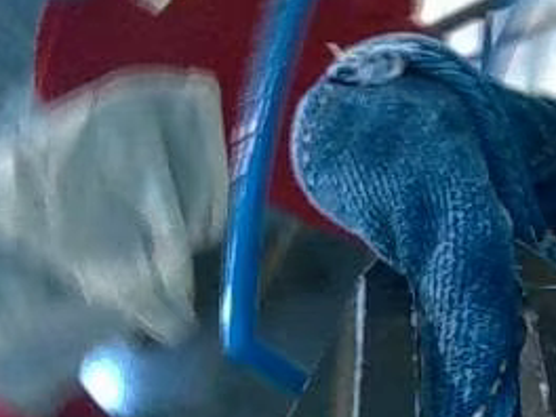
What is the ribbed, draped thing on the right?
A piece of blue fabric
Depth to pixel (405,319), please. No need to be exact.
About 9 cm.
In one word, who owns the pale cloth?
Unknown
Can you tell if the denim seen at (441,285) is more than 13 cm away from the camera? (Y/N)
N
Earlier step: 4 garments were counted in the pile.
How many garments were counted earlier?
4 garments
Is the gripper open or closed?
I can't tell, because its jaws can't be made out clearly.
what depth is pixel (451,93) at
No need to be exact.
Around 11 cm.
